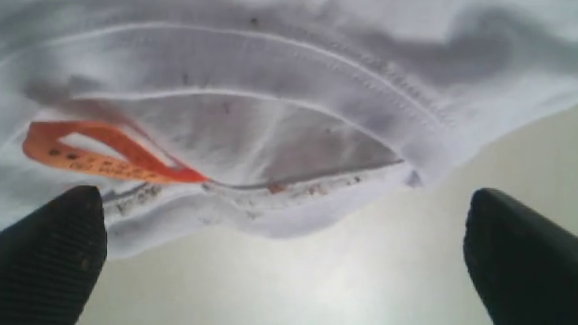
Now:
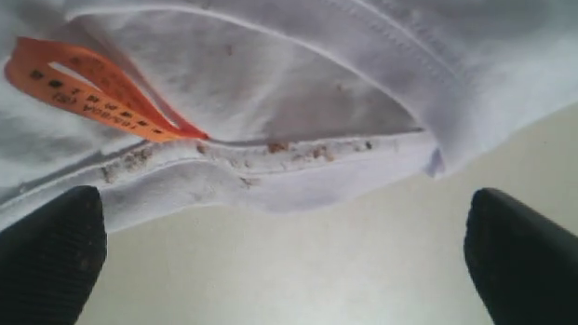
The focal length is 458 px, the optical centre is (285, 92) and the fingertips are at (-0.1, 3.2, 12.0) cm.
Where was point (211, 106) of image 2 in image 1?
[215, 159]
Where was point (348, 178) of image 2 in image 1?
[341, 204]
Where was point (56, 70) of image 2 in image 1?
[70, 145]
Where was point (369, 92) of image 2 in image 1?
[354, 133]
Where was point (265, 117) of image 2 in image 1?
[265, 164]
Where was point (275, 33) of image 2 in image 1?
[267, 96]
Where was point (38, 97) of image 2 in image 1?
[57, 166]
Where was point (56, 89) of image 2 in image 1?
[73, 160]
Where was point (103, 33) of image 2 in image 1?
[108, 102]
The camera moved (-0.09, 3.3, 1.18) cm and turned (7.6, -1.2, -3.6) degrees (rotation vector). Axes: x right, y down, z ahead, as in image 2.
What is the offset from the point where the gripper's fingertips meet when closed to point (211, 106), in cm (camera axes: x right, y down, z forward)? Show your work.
Match in image 1: (215, 159)
Lens distortion: small
Corrected for the turn = (215, 159) rotated by (-7.6, 1.2, 3.6) degrees = (217, 218)
Parallax in y = 218 - 106 = 112 px
Pixels from centre = 218 - 92 = 126 px
Depth = (focal length × move down - pixels from centre × move ahead) / parallax = (458 × 3.3 - 126 × 1.18) / 112 = (1511.4 - 148.68) / 112 = 1362.72 / 112 = 12.2 cm
Right of the camera = (x - centre x) × depth / focal length = (211 - 285) × 12.2 / 458 = -2.0 cm
Down from the camera = (y - centre y) × depth / focal length = (106 - 92) × 12.2 / 458 = 0.4 cm
From the fingertips = (right, down, depth) - fingertips = (-2.0, 0.4, 12.2) - (-0.1, 3.2, 12.0) = (-1.9, -2.8, 0.2) cm
Between the fingers? no
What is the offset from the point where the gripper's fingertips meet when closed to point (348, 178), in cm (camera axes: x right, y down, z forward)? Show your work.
Match in image 1: (341, 204)
Lens distortion: small
Corrected for the turn = (341, 204) rotated by (-7.6, 1.2, 3.6) degrees = (344, 275)
Parallax in y = 275 - 178 = 97 px
Pixels from centre = 275 - 92 = 183 px
Depth = (focal length × move down - pixels from centre × move ahead) / parallax = (458 × 3.3 - 183 × 1.18) / 97 = (1511.4 - 215.94) / 97 = 1295.46 / 97 = 13.4 cm
Right of the camera = (x - centre x) × depth / focal length = (348 - 285) × 13.4 / 458 = 1.8 cm
Down from the camera = (y - centre y) × depth / focal length = (178 - 92) × 13.4 / 458 = 2.5 cm
From the fingertips = (right, down, depth) - fingertips = (1.8, 2.5, 13.4) - (-0.1, 3.2, 12.0) = (1.9, -0.7, 1.4) cm
Between the fingers? maybe
